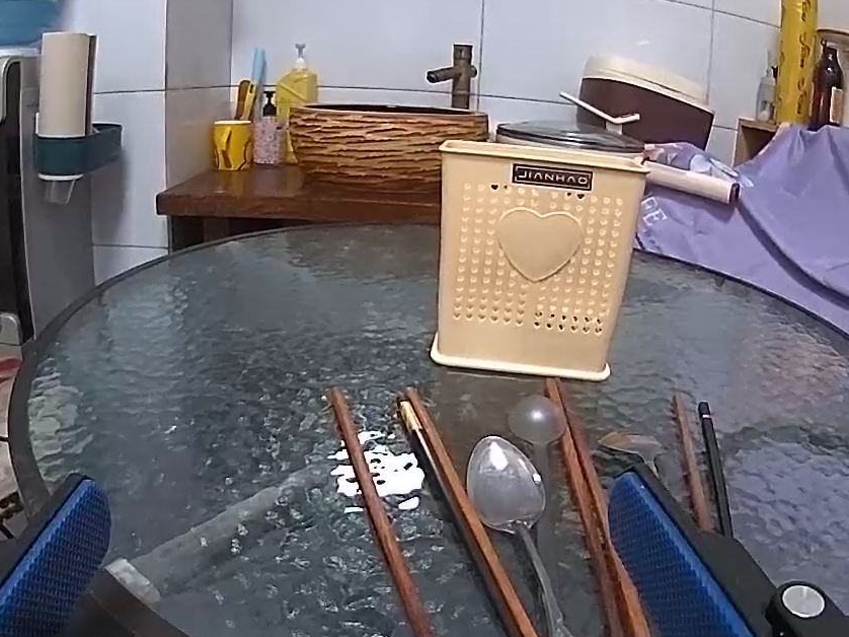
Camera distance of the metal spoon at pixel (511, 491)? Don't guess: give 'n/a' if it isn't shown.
about 287 mm
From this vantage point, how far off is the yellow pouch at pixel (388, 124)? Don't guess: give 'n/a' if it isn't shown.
n/a
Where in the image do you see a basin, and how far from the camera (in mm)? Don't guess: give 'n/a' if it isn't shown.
(389, 141), 1031 mm
